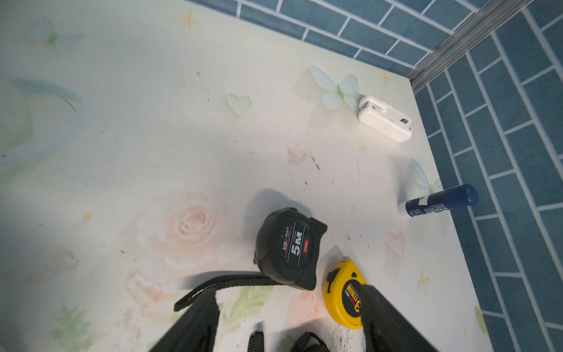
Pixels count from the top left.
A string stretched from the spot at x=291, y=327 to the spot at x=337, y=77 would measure 374 mm.
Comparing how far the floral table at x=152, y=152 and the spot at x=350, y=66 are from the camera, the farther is the spot at x=350, y=66.
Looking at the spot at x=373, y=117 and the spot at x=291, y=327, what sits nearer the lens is the spot at x=291, y=327.
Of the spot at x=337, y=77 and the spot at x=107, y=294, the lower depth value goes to the spot at x=107, y=294.
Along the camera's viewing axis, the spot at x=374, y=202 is 310 mm out.
